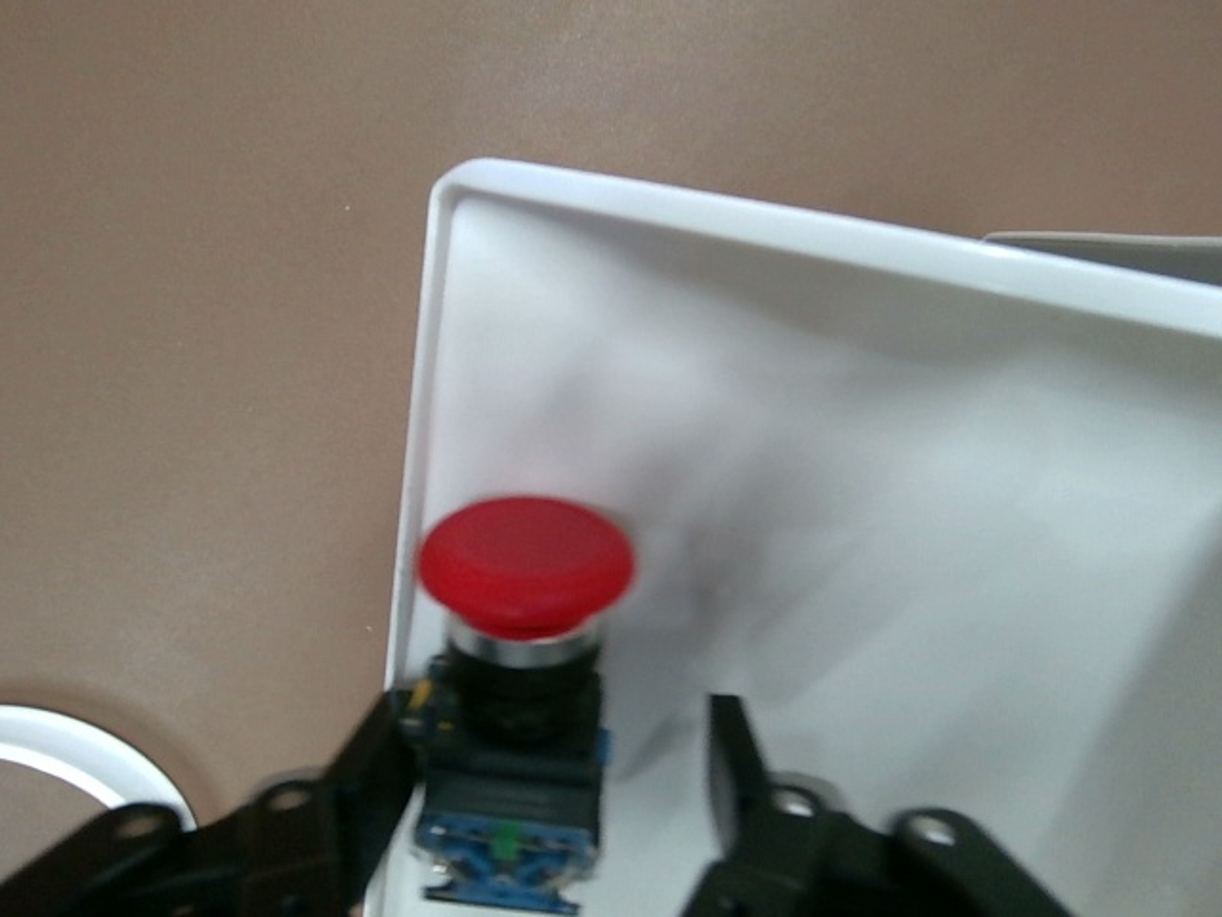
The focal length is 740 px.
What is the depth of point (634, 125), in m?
0.26
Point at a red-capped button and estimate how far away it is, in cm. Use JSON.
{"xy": [520, 564], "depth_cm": 13.1}
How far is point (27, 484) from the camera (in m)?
0.31
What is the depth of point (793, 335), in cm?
13.3
